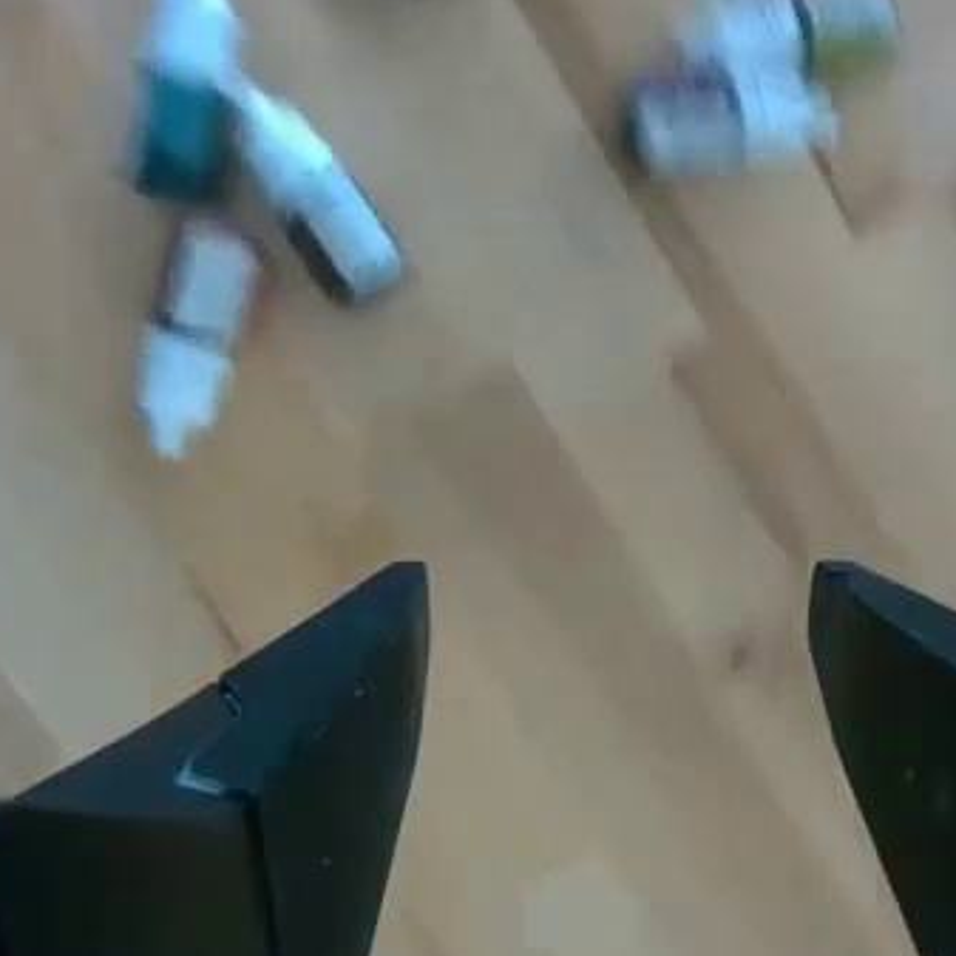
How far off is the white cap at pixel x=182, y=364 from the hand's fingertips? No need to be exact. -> 5in
